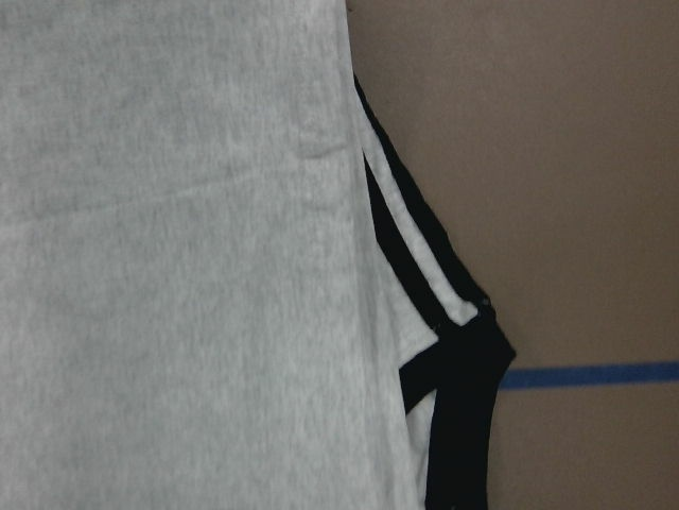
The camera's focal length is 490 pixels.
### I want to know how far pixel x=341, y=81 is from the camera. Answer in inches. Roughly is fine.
9 inches

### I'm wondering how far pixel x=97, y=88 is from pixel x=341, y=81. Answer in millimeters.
114 millimeters

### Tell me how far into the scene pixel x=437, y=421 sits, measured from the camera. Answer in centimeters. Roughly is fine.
23 centimeters

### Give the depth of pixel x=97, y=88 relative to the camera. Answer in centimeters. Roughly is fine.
23 centimeters

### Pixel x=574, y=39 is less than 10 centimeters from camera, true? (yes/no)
No

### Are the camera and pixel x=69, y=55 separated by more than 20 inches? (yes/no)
No

